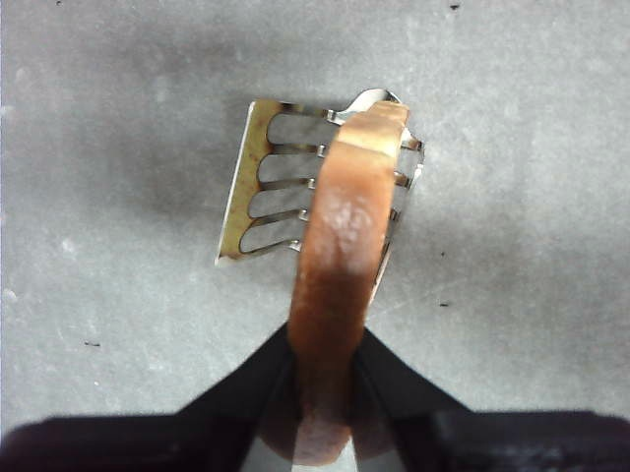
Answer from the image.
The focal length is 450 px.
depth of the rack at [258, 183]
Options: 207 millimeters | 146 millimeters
207 millimeters
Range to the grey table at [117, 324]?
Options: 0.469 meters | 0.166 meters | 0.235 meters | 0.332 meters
0.332 meters
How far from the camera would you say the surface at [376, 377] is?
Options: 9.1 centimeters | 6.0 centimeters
9.1 centimeters
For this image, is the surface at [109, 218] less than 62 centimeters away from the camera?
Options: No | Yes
Yes
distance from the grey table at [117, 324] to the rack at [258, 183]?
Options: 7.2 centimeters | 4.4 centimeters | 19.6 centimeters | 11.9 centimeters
19.6 centimeters
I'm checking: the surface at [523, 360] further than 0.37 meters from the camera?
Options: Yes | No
No
